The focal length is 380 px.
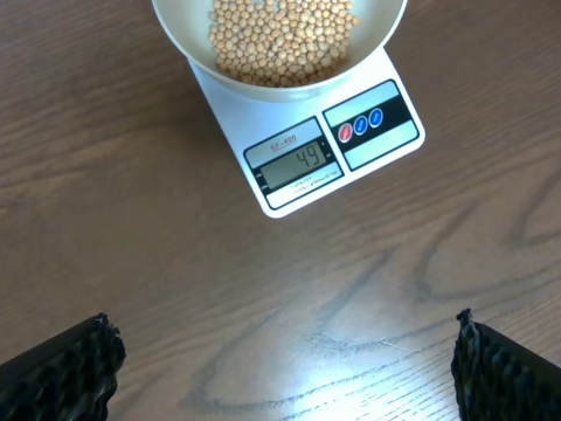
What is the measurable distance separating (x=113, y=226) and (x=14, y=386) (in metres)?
0.278

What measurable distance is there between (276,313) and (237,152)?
0.451 ft

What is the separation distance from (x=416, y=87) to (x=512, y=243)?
16.1 cm

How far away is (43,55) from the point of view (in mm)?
343

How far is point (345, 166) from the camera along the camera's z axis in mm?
314

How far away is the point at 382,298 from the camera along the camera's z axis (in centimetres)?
31.8

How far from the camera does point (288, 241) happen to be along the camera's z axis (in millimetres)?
324

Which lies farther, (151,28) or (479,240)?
(151,28)

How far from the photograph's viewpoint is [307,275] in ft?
1.052

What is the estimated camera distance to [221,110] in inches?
12.36

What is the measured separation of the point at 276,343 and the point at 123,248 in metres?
0.152

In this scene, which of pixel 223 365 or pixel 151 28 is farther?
pixel 151 28

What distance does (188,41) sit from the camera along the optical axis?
26.7cm

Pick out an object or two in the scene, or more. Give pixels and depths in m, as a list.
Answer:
- scale [300,176]: 0.312 m

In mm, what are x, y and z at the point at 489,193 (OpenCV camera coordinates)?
(183, -15, 325)

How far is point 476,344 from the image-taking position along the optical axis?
9.4cm

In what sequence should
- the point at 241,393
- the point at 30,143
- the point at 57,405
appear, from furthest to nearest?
the point at 30,143, the point at 241,393, the point at 57,405

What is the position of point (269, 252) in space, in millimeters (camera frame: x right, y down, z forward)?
(-9, 35, 323)
